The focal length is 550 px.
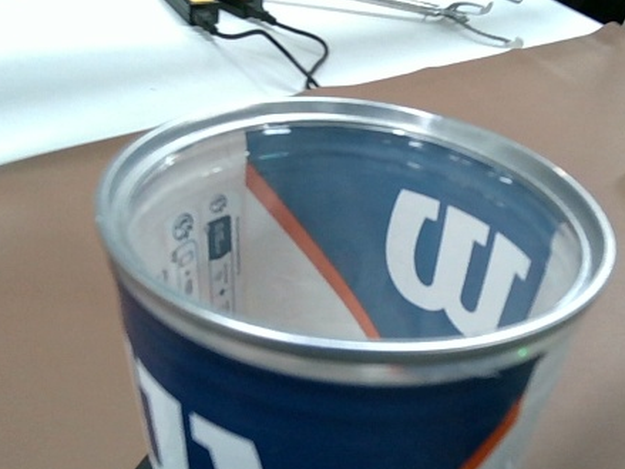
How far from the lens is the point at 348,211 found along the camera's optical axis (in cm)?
16.3

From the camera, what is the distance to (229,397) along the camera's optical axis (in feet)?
0.288

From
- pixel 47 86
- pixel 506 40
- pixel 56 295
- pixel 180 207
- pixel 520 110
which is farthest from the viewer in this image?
pixel 506 40

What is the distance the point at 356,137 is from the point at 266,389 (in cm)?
9.0

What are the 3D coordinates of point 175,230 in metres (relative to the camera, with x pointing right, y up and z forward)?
(-0.033, 0.001, 0.139)

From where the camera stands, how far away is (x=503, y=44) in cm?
87.2

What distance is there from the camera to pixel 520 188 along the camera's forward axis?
13.7 cm

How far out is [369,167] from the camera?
158mm

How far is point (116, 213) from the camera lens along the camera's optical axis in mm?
111

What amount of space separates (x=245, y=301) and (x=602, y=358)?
0.360 m

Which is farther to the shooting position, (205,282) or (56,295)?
(56,295)

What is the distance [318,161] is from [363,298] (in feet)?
0.147

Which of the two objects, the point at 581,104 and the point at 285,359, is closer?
the point at 285,359

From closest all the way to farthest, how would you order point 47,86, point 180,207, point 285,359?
point 285,359 < point 180,207 < point 47,86

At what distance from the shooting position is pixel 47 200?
474 millimetres

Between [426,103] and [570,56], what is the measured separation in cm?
34.4

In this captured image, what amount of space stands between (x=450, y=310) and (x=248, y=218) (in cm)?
6.3

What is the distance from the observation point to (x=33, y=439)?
1.064ft

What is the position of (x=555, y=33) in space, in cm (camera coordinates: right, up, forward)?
(42.8, 35.3, 95.4)

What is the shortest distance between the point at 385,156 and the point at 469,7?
948mm

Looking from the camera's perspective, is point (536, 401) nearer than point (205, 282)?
Yes

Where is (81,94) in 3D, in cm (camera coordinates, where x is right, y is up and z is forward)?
(-24.3, 14.7, 61.6)

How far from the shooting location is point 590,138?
2.209ft
